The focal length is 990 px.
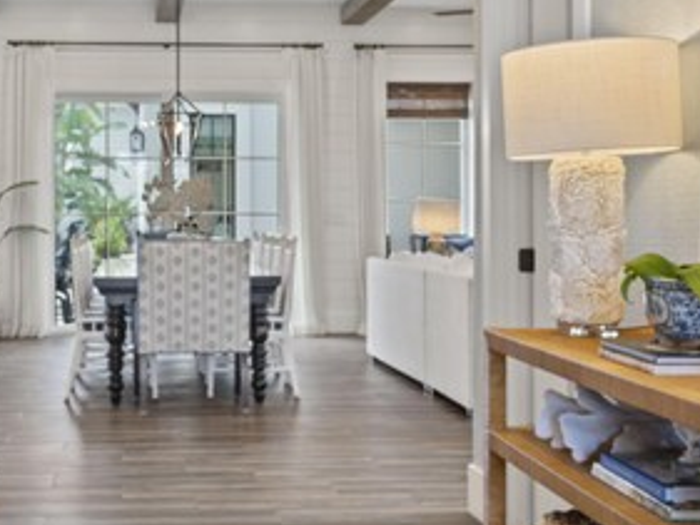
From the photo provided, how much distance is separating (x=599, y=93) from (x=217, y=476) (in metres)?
2.60

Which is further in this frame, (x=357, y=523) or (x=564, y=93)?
(x=357, y=523)

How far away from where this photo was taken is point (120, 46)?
29.6ft

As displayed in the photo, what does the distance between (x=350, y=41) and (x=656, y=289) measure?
312 inches

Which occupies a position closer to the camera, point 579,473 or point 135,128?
point 579,473

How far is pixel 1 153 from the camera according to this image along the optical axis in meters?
8.76

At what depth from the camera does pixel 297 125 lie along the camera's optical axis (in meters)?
9.32

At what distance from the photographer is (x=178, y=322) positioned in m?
5.79

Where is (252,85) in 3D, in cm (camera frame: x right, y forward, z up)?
(-92, 928, 167)

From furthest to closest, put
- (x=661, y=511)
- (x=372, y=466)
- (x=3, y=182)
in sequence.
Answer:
1. (x=3, y=182)
2. (x=372, y=466)
3. (x=661, y=511)

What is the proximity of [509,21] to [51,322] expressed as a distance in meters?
6.54

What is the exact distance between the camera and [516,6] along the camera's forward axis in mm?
3630

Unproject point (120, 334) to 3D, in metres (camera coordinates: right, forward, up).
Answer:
(-1.42, 6.02, -0.45)

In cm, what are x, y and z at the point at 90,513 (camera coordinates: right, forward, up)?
(-96, 362, -93)

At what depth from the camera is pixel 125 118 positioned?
31.1 ft

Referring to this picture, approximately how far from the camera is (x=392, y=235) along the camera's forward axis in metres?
9.95

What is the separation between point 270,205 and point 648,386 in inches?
316

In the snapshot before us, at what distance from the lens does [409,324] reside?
21.3ft

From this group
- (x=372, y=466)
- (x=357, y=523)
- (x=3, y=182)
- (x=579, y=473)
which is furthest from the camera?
(x=3, y=182)

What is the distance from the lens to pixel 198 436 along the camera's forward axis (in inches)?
196

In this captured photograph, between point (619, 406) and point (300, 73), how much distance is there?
7.42 metres

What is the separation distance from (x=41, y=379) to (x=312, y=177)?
364 centimetres

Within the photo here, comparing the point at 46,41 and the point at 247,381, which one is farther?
the point at 46,41
